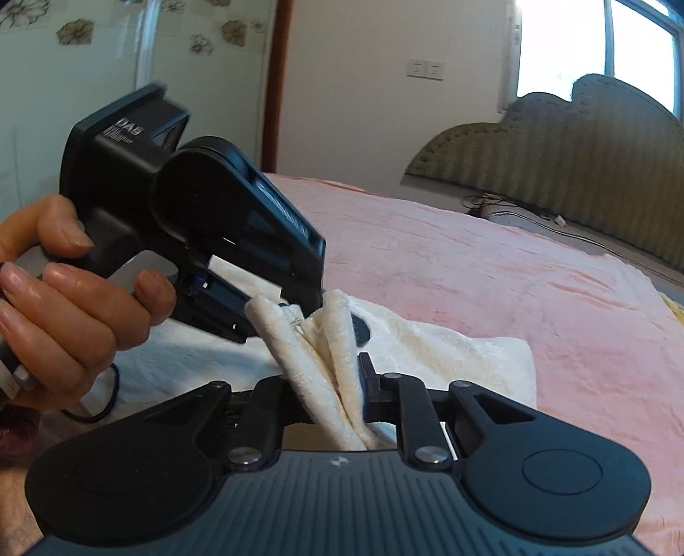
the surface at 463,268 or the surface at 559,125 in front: The surface at 463,268.
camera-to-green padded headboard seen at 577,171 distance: 1.111 m.
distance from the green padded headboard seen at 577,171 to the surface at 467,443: 1.579 m.
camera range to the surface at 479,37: 1.078 m.
